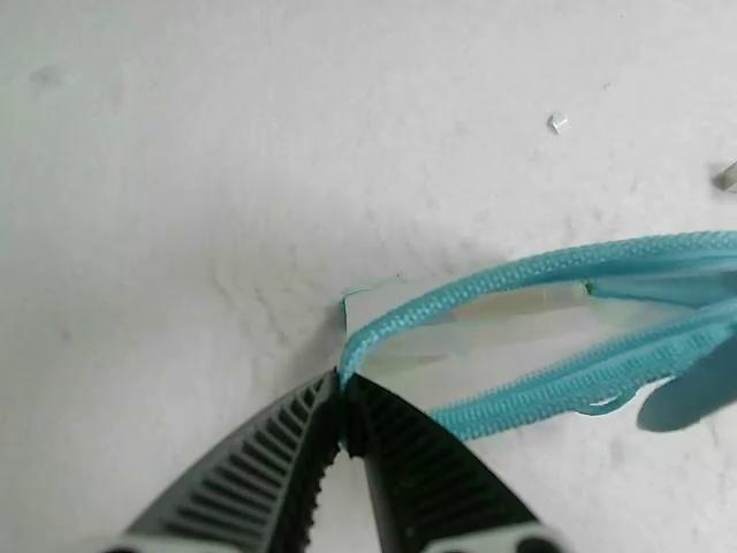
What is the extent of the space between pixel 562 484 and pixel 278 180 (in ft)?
0.78

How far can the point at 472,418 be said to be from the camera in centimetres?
14.0

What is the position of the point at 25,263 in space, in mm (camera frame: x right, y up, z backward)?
(-191, 4, -304)

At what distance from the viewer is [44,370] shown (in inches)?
11.71

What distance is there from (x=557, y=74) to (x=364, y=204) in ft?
0.47

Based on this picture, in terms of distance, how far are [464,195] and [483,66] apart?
3.19 inches

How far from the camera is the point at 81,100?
0.32 meters

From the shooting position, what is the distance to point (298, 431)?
4.30 inches

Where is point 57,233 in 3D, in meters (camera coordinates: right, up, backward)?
(-0.175, 0.021, -0.307)

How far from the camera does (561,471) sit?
29.6 cm

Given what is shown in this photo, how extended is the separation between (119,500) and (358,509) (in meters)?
0.13

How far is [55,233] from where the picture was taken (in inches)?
12.08

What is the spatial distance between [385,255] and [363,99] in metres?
0.10

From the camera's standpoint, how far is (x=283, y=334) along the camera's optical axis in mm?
302

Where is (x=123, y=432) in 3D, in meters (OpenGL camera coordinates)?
(-0.130, -0.091, -0.295)

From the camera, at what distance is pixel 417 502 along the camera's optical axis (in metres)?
0.09

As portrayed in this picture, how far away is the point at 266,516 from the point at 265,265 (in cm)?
22.6

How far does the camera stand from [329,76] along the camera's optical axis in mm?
319
